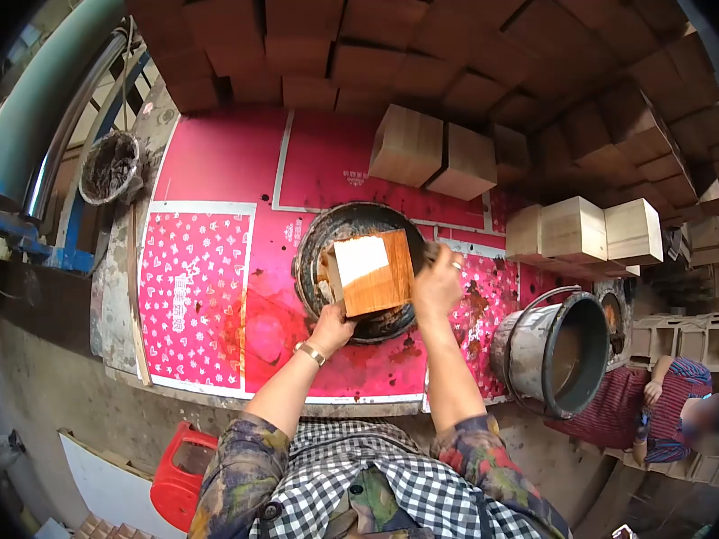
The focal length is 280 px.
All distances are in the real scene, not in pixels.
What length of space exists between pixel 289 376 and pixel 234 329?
0.215 meters

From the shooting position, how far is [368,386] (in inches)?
22.00

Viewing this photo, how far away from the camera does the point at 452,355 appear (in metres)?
0.377

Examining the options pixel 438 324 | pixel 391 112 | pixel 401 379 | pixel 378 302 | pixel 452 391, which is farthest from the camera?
pixel 401 379

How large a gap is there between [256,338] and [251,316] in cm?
4.6

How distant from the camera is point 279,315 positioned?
1.777 ft

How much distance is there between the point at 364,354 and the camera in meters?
0.563

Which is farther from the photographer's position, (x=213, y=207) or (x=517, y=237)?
(x=517, y=237)

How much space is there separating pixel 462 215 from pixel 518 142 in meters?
0.264

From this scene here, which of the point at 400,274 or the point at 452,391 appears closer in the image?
the point at 452,391

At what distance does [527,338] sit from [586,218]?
292 millimetres

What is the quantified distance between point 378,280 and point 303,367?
184mm

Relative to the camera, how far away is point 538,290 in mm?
684

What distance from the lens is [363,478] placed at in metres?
0.224

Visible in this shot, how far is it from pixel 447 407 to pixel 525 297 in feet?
1.569

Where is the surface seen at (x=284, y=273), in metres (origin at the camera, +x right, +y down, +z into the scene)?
(-0.155, 0.009, 0.557)

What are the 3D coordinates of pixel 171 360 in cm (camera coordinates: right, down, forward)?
(-40.8, 19.4, 47.2)

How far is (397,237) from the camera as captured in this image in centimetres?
46.5

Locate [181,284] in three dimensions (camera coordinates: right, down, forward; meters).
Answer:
(-0.382, 0.029, 0.502)

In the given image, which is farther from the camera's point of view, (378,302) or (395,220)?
(395,220)

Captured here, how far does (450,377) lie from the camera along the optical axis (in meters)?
0.361

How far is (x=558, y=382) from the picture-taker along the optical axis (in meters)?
0.556

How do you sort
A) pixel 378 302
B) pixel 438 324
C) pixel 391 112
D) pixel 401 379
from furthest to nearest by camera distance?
pixel 401 379
pixel 391 112
pixel 378 302
pixel 438 324
